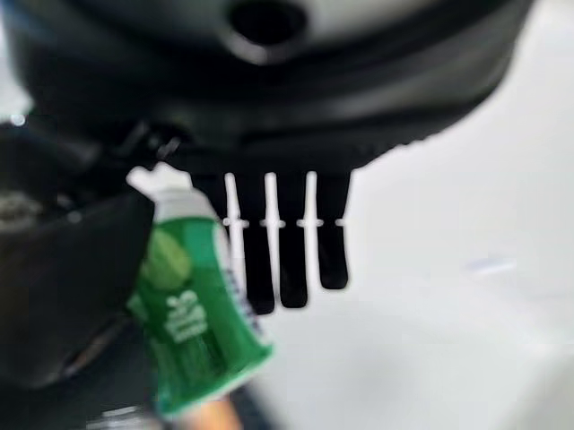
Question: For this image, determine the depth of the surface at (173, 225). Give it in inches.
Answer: 3.9 inches

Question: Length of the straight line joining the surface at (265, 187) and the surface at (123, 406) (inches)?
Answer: 4.2 inches

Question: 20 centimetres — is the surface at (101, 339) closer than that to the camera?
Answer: Yes

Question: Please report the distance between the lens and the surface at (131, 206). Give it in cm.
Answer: 8.1 centimetres

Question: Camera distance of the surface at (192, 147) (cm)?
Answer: 7.1 centimetres

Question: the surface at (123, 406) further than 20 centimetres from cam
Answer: No

